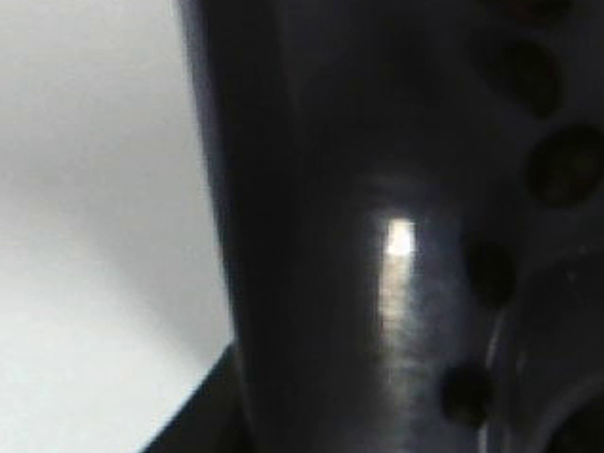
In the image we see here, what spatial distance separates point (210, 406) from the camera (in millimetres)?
101

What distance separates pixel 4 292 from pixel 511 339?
0.065m

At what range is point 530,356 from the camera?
0.110 meters

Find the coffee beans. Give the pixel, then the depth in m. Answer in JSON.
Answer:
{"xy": [528, 75], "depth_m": 0.110}

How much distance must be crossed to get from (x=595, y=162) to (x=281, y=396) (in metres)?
0.051

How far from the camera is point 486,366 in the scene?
12.4 cm

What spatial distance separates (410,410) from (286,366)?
0.058 feet

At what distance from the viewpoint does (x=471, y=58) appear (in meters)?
0.109

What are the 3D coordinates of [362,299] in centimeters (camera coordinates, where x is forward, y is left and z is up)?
(12.2, -0.8, -0.9)

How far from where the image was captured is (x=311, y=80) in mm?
112

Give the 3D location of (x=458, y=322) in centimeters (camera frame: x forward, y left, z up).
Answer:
(12.2, -2.0, -1.3)

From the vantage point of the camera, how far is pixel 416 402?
0.127m

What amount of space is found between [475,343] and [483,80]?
35mm

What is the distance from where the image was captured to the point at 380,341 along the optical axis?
124mm

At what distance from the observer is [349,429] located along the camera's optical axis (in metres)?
0.130
